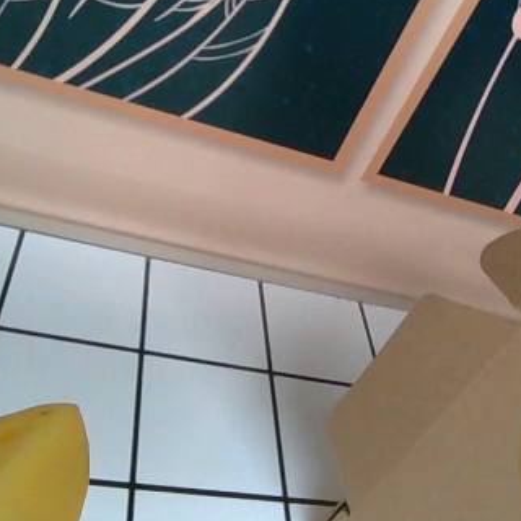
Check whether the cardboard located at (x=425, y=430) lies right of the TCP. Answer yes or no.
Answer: Yes
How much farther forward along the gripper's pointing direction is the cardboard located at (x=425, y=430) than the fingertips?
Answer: About 151 millimeters, forward only.
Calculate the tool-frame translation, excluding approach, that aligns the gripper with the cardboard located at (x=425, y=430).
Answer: Shift 58 millimeters to the right and 155 millimeters down.
